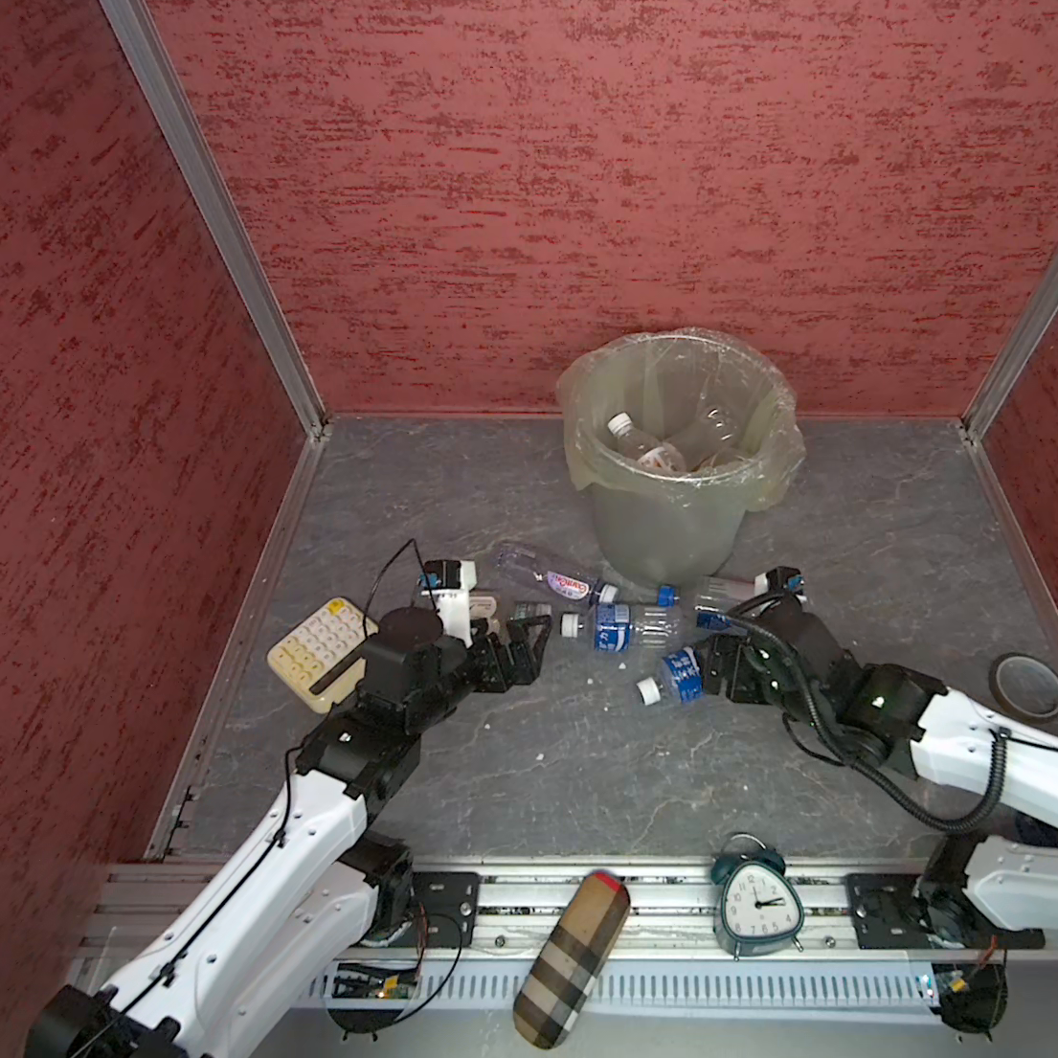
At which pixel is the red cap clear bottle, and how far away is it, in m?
(712, 436), 0.965 m
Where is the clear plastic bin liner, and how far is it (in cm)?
(676, 403), 101.4 cm
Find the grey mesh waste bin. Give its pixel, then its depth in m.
(675, 438), 1.030 m
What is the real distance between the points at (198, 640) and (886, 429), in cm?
113.4
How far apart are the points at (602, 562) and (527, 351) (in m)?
0.38
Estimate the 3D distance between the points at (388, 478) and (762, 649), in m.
0.76
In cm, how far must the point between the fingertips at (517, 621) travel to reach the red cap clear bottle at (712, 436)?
37.0
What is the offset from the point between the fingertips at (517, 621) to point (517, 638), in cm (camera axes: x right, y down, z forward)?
1.4, -0.2, -9.5
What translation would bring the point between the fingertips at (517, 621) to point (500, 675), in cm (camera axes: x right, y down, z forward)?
-0.3, 3.5, -10.4
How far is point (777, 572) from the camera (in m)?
0.75
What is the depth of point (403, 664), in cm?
59.6
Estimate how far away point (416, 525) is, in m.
1.10
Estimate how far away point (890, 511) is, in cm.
111.5
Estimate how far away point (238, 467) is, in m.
1.04
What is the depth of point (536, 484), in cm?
115.1
